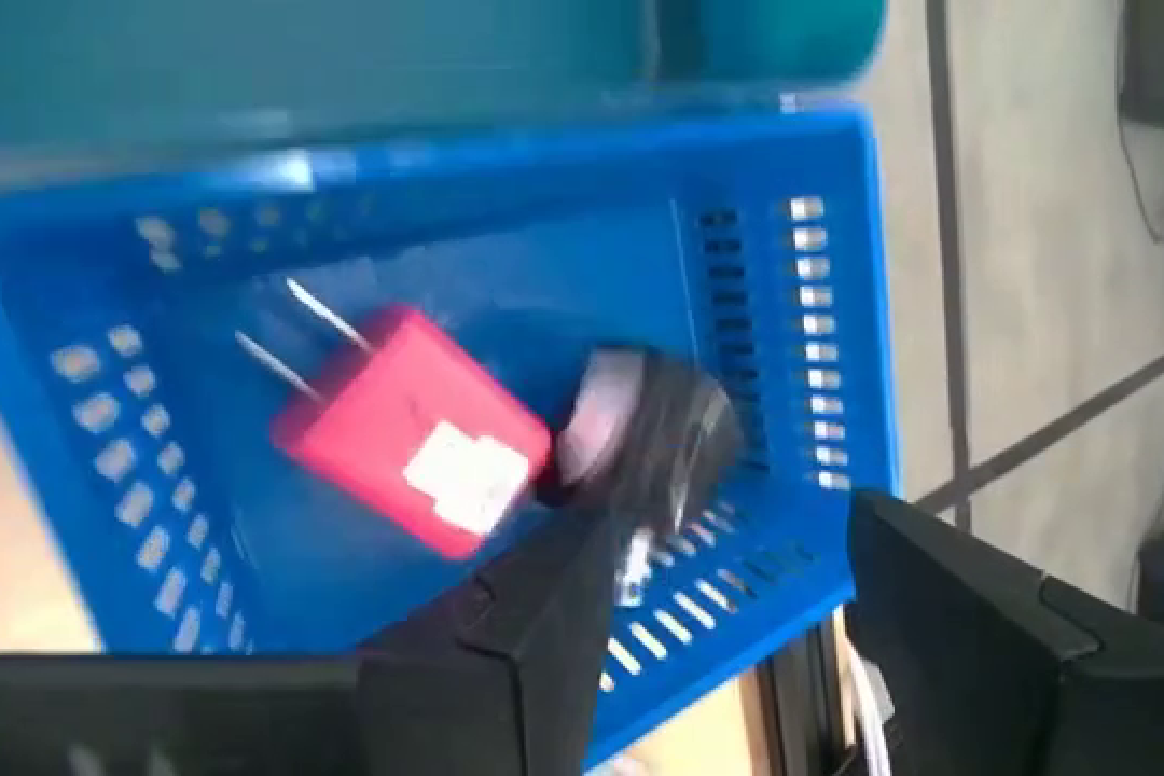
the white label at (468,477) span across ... 2.1 cm
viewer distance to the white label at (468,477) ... 13.1 cm
